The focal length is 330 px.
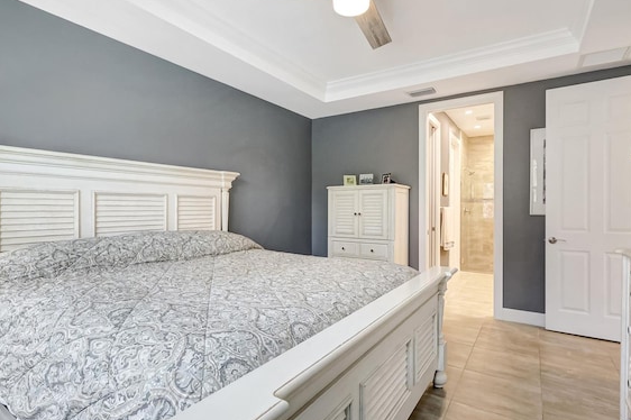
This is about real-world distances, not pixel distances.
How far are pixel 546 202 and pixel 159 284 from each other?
3.22 meters

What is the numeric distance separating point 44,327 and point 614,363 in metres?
3.29

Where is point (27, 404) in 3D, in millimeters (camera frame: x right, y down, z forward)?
(-817, 554, 943)

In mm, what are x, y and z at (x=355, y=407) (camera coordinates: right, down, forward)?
(130, 642, 1059)

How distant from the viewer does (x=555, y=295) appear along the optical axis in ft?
9.48

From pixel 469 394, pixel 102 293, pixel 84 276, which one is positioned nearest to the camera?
pixel 102 293

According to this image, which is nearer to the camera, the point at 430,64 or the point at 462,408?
the point at 462,408

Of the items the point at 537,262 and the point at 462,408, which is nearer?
the point at 462,408

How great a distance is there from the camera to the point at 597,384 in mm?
1993

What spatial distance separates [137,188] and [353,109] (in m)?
2.66

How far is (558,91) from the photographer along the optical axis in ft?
9.53

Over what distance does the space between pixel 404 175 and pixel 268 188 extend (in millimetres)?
1612

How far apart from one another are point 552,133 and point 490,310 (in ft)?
6.24

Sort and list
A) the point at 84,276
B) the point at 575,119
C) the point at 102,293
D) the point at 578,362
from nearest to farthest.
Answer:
the point at 102,293, the point at 84,276, the point at 578,362, the point at 575,119

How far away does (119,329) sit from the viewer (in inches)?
37.1

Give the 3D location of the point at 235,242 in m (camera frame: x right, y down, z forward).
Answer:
(-0.64, 0.26, 2.65)

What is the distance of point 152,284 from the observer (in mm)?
1443

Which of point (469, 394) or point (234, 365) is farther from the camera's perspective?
point (469, 394)

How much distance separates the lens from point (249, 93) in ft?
11.7

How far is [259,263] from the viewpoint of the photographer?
2057 millimetres

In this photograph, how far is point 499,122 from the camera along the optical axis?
3.29 meters

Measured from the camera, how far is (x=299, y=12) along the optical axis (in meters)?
2.39

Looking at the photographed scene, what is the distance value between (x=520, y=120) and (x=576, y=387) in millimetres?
2362
